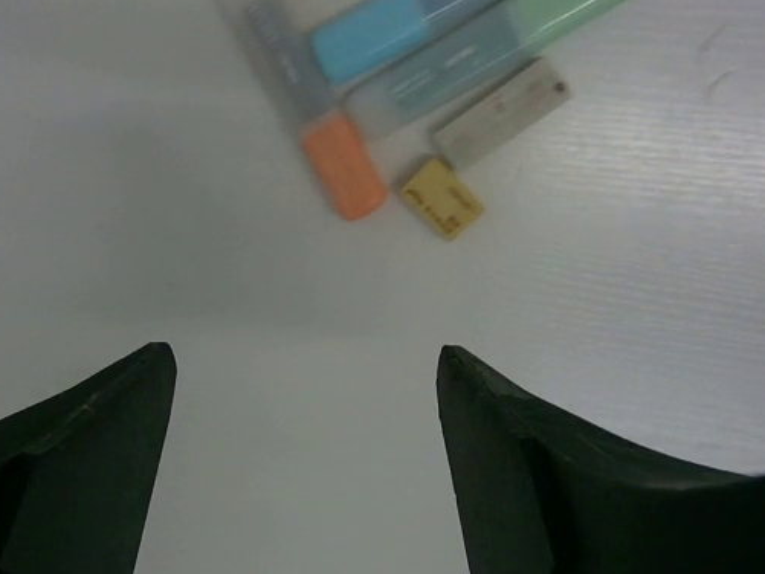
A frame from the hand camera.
Q1. Which direction, right or left in the image, do you nudge the orange highlighter located at (333, 144) to move it nearer the green highlighter located at (500, 40)?
A1. Right.

Q2. To swap the places of the green highlighter located at (500, 40) and the orange highlighter located at (333, 144), which way in the image must the orange highlighter located at (333, 144) move, right or left?
A2. Right.

Q3. Treated as a south-up map, would the green highlighter located at (500, 40) lie to the south of the orange highlighter located at (333, 144)?
A3. Yes.

Q4. After rotating the image 180 degrees, would the orange highlighter located at (333, 144) be shown higher than the blue highlighter located at (408, 14)?
A4. Yes.

